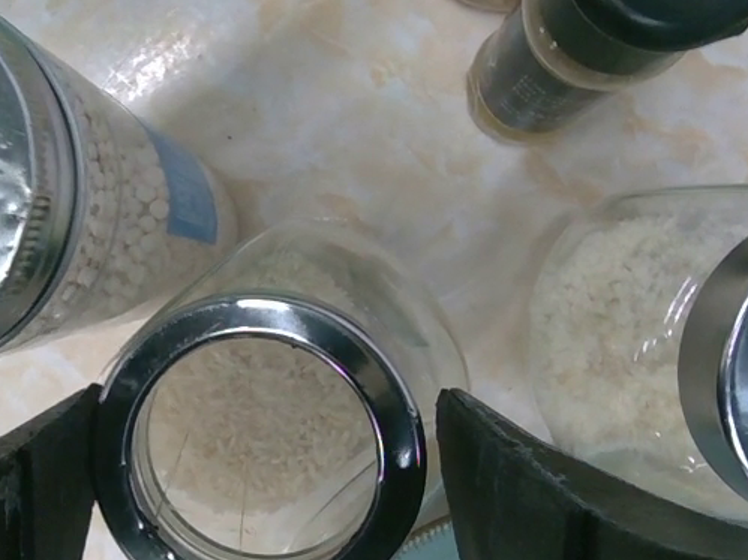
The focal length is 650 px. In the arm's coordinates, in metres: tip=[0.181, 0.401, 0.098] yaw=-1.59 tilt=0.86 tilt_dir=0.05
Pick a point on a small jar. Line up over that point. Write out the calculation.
Small jar: at (726, 339)
Where the gripper would land: (295, 366)
Error right in the image ≈ 0.089 m
Error up in the image ≈ 0.016 m
Image right, in the arm's axes = (cos(yaw), sin(yaw)) = (cos(-1.59), sin(-1.59)) = (-0.019, -1.000)
Image up, in the arm's axes = (-sin(yaw), cos(yaw)) = (1.000, -0.019)
Move = error right · image right + error up · image up = 0.089 · (-0.019, -1.000) + 0.016 · (1.000, -0.019) = (0.014, -0.089) m
Goal = tip + move = (0.181, 0.401) + (0.014, -0.089) = (0.195, 0.312) m
Length of the move = √(0.014² + (-0.089)²) = 0.090 m
Lined up already (within 0.02 m)? 0.090 ≥ 0.02, so no
